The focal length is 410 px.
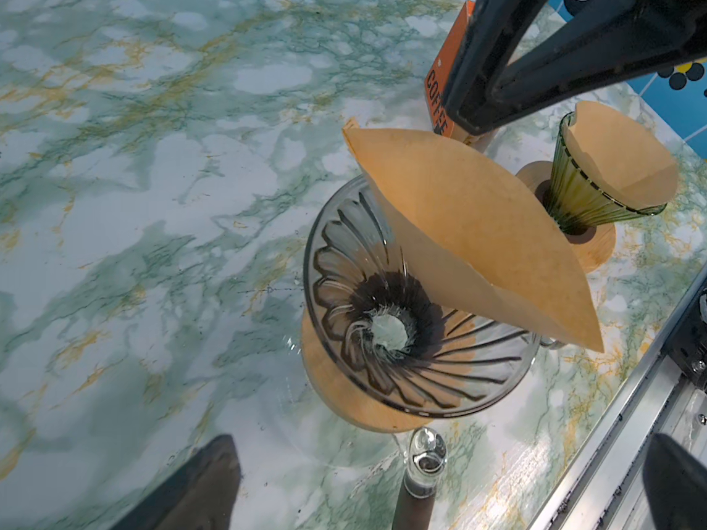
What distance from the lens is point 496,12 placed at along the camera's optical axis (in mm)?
95

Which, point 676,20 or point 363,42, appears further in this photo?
point 363,42

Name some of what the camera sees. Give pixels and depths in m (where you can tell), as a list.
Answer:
- dripper (398, 335): 0.247 m
- filter (475, 232)

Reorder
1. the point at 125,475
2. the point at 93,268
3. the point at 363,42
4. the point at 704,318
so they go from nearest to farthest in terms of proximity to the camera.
1. the point at 125,475
2. the point at 93,268
3. the point at 704,318
4. the point at 363,42

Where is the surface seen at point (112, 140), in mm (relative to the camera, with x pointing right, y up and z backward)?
(-199, 103, -396)

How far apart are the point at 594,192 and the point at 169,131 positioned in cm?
36.8

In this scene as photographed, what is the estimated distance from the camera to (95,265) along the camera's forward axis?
13.84 inches

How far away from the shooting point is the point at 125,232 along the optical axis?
14.38 inches

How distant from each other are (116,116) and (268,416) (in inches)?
11.00

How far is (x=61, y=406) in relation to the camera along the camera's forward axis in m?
0.313

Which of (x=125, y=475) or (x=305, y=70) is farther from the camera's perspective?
(x=305, y=70)

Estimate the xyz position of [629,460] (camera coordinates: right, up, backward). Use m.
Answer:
(0.249, -0.165, -0.349)

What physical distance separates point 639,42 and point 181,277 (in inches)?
13.28

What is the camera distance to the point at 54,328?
331 mm

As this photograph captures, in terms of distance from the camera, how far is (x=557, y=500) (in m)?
0.329

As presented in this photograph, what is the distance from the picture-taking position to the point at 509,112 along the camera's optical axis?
11.9cm

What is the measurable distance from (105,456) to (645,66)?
34.6 cm

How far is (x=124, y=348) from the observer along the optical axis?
0.332 meters
